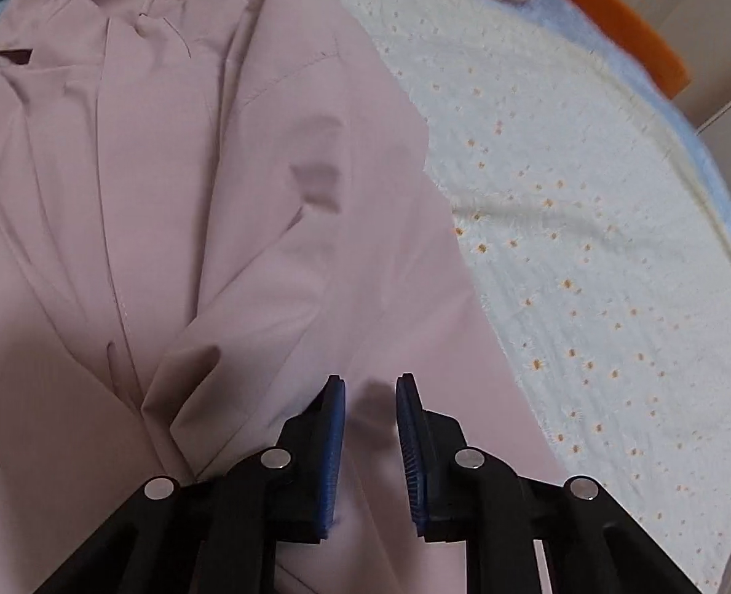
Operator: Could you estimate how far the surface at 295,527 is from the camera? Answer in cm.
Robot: ~6.4 centimeters
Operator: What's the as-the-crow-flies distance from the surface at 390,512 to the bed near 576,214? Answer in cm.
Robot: ~25.0 centimeters
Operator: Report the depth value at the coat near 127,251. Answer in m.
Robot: ~0.134 meters
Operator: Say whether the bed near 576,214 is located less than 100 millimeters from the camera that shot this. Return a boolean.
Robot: false
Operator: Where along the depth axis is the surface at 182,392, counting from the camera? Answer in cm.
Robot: ~11.4 centimeters
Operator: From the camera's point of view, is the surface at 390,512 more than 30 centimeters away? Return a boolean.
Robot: false
